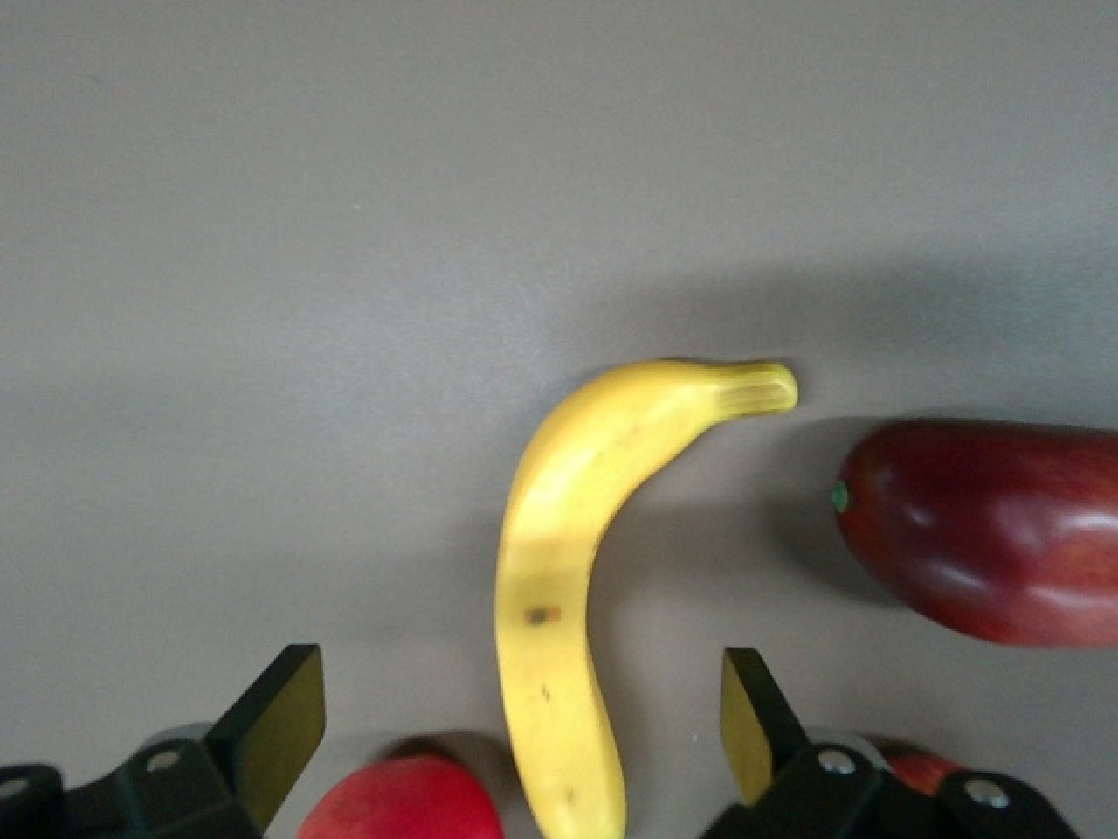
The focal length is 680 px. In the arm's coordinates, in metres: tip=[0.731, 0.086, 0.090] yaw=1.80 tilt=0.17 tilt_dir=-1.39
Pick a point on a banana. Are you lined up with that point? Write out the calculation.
Banana: pixel (559, 612)
Going straight down, the gripper lands at: (562, 605)
Gap right in the image ≈ -0.002 m
Gap up in the image ≈ -0.003 m
Image right, in the arm's axes = (cos(yaw), sin(yaw)) = (cos(1.80), sin(1.80)) = (-0.227, 0.974)
Image up, in the arm's axes = (-sin(yaw), cos(yaw)) = (-0.974, -0.227)
Move = gap right × image right + gap up × image up = -0.002 × (-0.227, 0.974) + (-0.003) × (-0.974, -0.227) = (0.003, -0.001) m
New position = tip + move = (0.731, 0.086) + (0.003, -0.001) = (0.734, 0.085) m
Distance to move = √(0.003² + (-0.001)²) = 0.003 m
Lined up (within 0.02 m)? 0.003 < 0.02, so yes
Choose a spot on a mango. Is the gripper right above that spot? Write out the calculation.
Mango: pixel (996, 533)
Going straight down, the gripper lands at: (562, 605)
Gap right in the image ≈ 0.119 m
Gap up in the image ≈ 0.031 m
Image right, in the arm's axes = (cos(yaw), sin(yaw)) = (cos(1.80), sin(1.80)) = (-0.227, 0.974)
Image up, in the arm's axes = (-sin(yaw), cos(yaw)) = (-0.974, -0.227)
Move = gap right × image right + gap up × image up = 0.119 × (-0.227, 0.974) + 0.031 × (-0.974, -0.227) = (-0.057, 0.109) m
New position = tip + move = (0.731, 0.086) + (-0.057, 0.109) = (0.674, 0.195) m
Distance to move = √((-0.057)² + 0.109²) = 0.123 m
Lined up (within 0.02 m)? 0.123 ≥ 0.02, so no
